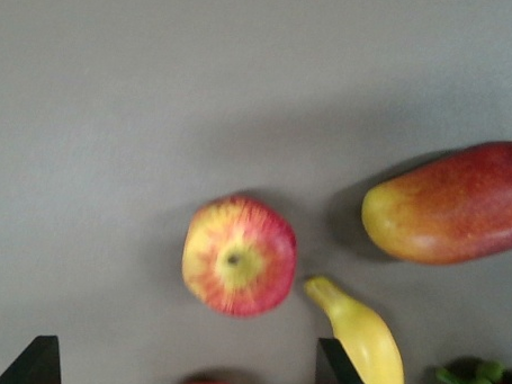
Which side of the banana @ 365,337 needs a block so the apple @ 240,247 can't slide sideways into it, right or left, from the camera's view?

Left.

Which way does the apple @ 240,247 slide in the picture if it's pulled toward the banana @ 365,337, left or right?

Right.

